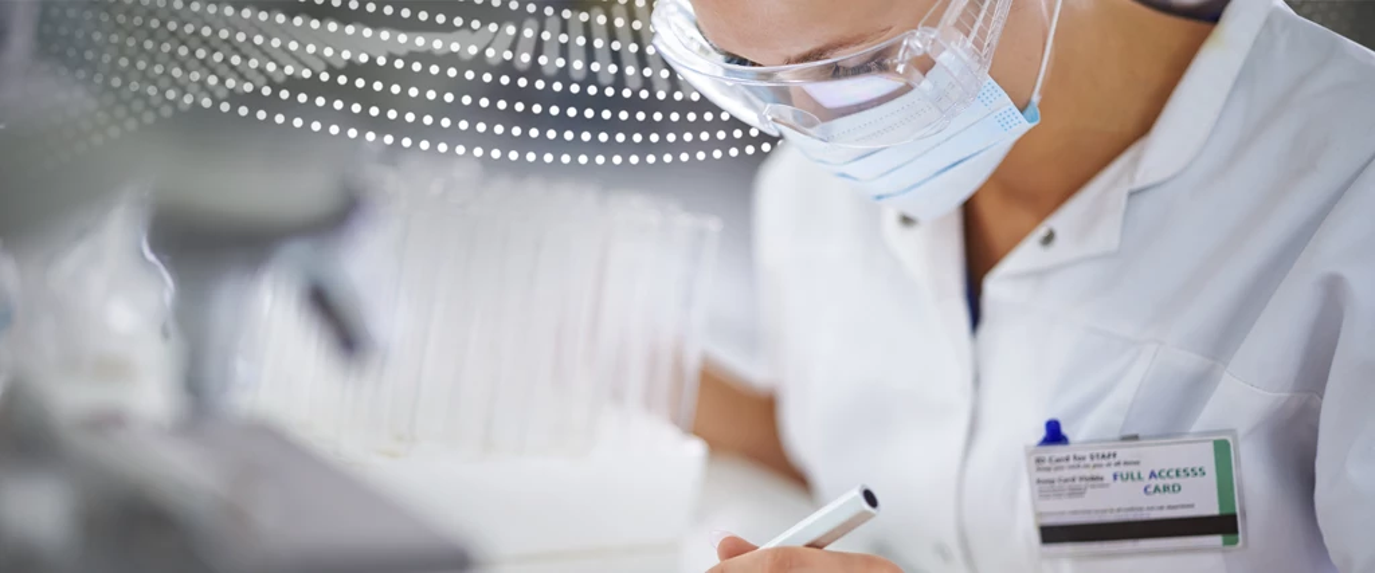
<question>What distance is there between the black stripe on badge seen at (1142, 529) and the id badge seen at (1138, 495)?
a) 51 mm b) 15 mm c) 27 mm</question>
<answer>b</answer>
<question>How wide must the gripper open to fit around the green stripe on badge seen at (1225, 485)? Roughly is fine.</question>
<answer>7 mm</answer>
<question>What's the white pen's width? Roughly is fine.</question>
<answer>14 mm</answer>
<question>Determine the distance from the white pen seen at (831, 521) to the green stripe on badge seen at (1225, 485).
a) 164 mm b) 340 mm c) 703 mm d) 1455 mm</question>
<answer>a</answer>
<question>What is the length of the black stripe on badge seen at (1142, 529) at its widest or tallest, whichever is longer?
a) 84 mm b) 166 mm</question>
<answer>a</answer>
